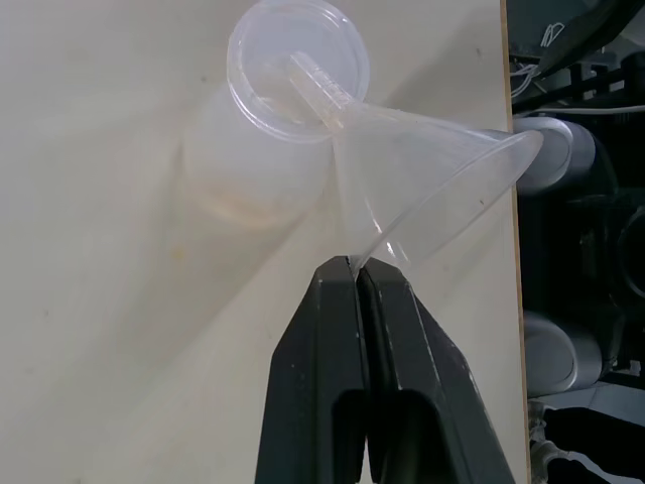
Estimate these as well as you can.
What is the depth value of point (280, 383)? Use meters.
Maybe 0.062 m.
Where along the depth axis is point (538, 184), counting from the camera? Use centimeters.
About 56.2 cm from the camera.
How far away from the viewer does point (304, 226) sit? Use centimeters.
It's about 25.8 cm away.
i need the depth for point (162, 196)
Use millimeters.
It's about 238 mm away.
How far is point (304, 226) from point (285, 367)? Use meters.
My estimate is 0.197 m.
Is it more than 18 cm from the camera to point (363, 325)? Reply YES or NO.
NO.
